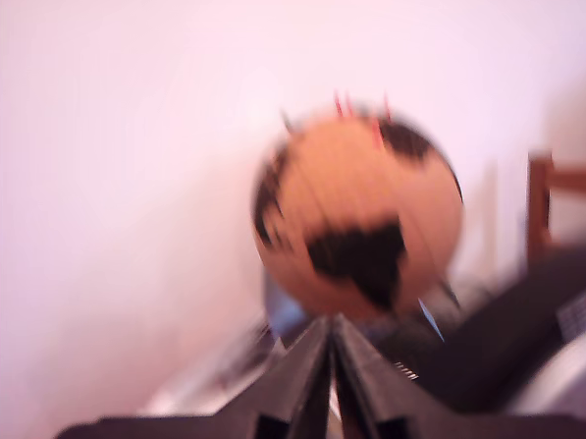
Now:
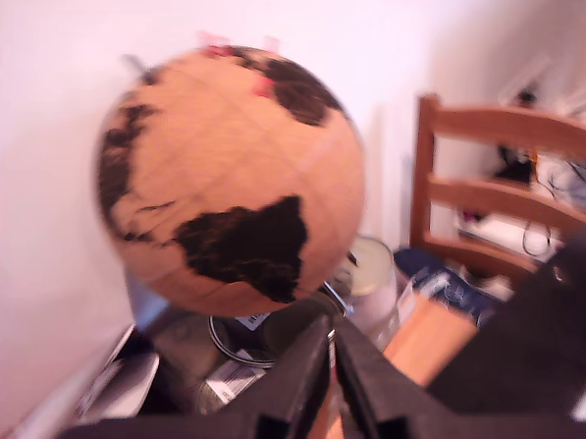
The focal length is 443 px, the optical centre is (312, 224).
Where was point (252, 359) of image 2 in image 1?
hidden
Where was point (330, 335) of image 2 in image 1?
on the gripper
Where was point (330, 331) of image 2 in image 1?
on the gripper
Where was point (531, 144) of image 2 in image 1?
out of view
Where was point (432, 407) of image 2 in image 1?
on the gripper
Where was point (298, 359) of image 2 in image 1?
on the gripper
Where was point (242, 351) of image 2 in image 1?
hidden
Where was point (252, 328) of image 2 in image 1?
hidden
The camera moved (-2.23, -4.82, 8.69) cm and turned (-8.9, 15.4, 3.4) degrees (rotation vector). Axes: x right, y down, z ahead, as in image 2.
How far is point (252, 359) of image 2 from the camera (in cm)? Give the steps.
In image 1: hidden, so can't triangulate
Depth by eye ≈ 47.4 cm
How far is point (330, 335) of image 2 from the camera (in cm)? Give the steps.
In image 1: it moves with the camera, so can't triangulate
Depth by eye ≈ 11.7 cm
